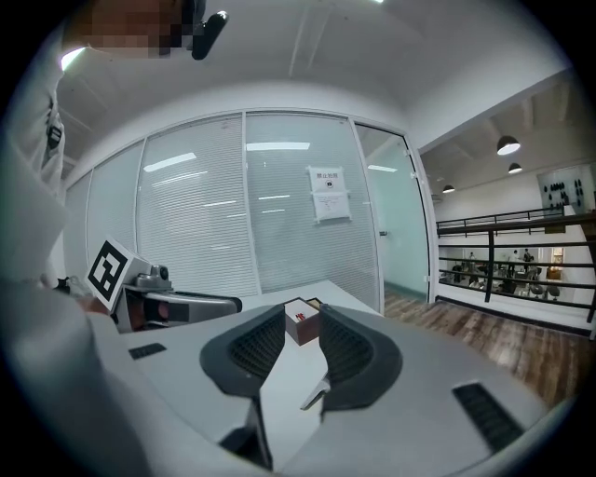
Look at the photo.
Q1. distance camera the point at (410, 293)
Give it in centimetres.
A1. 173.3 cm.

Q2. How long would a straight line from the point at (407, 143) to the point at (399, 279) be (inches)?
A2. 73.5 in.

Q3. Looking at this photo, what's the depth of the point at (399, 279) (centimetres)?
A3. 159.9 cm.

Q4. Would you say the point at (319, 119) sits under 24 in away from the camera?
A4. No.

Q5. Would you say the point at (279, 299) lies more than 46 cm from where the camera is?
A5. Yes.

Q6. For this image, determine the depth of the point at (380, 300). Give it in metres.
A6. 1.246 m.

